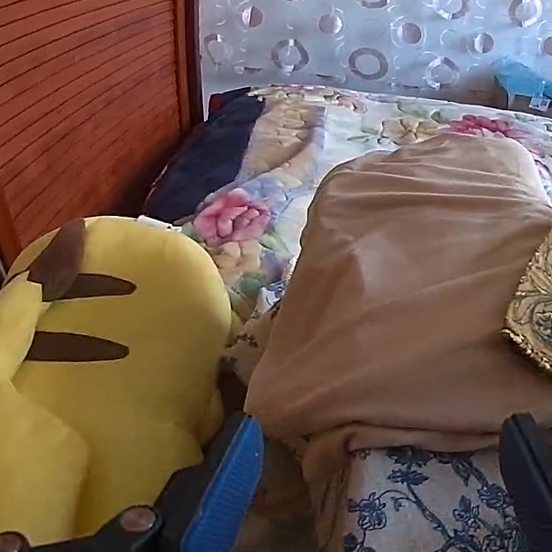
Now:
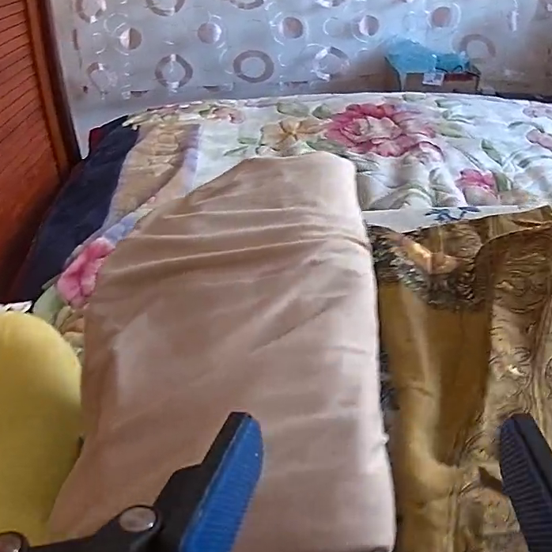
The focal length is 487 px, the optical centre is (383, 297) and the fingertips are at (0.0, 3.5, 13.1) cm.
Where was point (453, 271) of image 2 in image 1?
out of view
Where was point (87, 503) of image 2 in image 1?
[325, 371]
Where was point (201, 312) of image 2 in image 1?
[434, 238]
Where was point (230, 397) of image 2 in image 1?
[462, 303]
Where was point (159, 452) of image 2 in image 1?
[409, 335]
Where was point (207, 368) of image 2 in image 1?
[443, 278]
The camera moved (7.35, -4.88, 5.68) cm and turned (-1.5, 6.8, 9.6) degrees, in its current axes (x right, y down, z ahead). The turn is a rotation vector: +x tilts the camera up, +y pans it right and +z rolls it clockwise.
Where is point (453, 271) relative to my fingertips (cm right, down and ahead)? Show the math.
Same point in image 1: out of view, so can't triangulate
Depth ≈ 26.8 cm
Right of the camera = (x − centre x) × depth ÷ focal length = (453 − 383) × 26.8 ÷ 487 = 3.9 cm
Down from the camera = (y − centre y) × depth ÷ focal length = (271 − 297) × 26.8 ÷ 487 = -1.4 cm
From the fingertips = (right, down, depth) − fingertips = (3.9, -1.4, 26.8) − (0.0, 3.5, 13.1) = (3.9, -4.9, 13.7) cm
Is that point where the fingertips would close? no
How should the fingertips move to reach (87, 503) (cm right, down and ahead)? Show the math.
Same point in image 1: (325, 371)
Lens distortion: too large to triangulate
Depth ≈ 15.5 cm
Right of the camera ≈ -11.8 cm
Down from the camera ≈ 8.2 cm
From the fingertips = (right, down, depth) − fingertips = (-11.8, 8.2, 15.5) − (0.0, 3.5, 13.1) = (-11.8, 4.7, 2.4) cm
Is that point where the fingertips would close? no
